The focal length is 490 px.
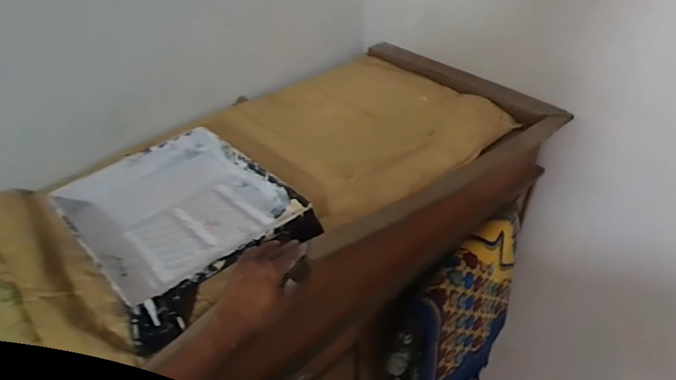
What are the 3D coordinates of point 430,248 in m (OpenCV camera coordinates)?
(0.172, 0.108, 0.916)

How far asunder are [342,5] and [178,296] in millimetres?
933

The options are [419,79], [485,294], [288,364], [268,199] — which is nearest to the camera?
[288,364]

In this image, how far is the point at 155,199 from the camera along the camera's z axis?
905mm

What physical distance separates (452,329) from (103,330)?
2.060ft

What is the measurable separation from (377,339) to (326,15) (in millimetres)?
816

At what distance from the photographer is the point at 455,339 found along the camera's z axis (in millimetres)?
992

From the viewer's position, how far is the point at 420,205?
0.770m

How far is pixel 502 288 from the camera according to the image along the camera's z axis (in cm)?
110.6

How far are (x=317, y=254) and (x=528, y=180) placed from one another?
0.655 m

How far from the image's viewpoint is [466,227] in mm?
992

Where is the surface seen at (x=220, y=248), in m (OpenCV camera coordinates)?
(-0.172, 0.086, 0.723)

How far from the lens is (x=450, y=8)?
138.6 cm

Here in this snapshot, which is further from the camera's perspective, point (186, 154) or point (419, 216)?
point (186, 154)

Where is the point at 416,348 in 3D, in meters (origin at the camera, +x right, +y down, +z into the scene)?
(0.147, 0.298, 0.926)

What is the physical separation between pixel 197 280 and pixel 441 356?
56.1 cm

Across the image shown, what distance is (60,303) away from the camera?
664 mm

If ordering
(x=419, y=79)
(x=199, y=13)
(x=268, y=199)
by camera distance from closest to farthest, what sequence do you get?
(x=268, y=199), (x=199, y=13), (x=419, y=79)

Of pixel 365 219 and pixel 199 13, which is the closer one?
pixel 365 219

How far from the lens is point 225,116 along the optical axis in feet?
3.780

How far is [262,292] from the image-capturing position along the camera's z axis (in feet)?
1.873

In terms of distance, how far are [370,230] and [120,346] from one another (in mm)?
366

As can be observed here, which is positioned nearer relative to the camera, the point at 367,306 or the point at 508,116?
the point at 367,306
